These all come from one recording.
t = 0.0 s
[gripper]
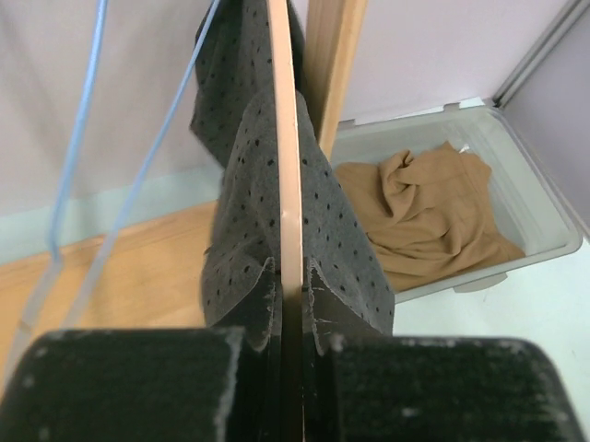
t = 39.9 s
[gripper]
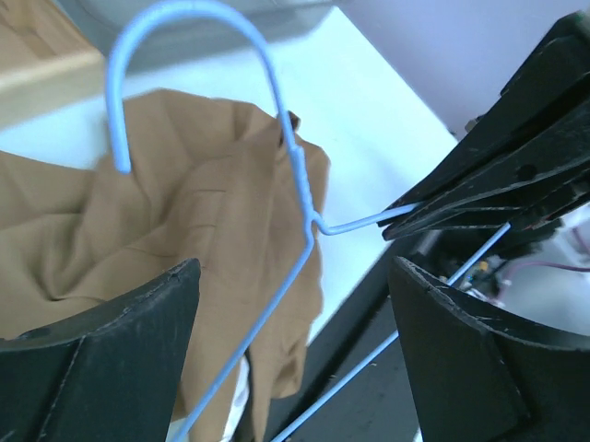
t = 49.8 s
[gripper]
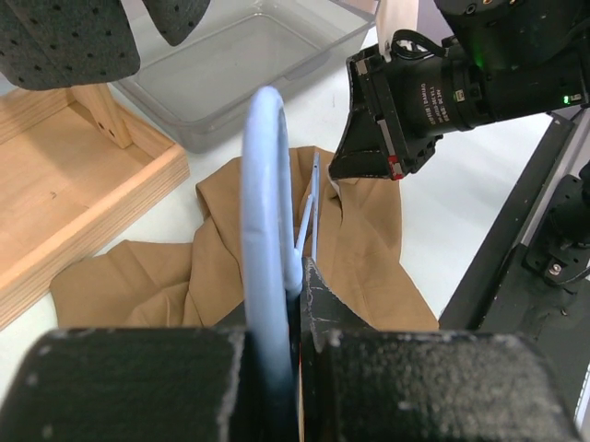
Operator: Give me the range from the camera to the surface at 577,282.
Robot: About 453 millimetres from the camera.
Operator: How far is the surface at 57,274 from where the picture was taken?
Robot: Looks like 385 millimetres.
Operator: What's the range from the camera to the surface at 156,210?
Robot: Roughly 457 millimetres.
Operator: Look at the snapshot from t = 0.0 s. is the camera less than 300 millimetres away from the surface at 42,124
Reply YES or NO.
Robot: NO
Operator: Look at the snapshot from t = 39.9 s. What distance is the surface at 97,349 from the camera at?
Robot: Approximately 74 millimetres.
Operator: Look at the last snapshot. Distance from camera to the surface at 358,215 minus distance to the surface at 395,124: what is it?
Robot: Roughly 154 millimetres.
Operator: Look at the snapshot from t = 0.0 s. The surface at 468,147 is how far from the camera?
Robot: The surface at 468,147 sits about 725 millimetres away.
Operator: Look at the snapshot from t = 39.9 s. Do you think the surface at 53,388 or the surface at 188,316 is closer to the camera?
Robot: It looks like the surface at 53,388 is nearer.
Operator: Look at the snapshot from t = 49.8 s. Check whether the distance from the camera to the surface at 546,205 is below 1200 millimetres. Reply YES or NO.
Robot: YES
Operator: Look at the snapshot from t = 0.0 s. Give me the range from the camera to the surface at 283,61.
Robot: It's about 129 millimetres away.
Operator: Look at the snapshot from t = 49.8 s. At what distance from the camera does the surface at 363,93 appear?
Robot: It's 274 millimetres away.
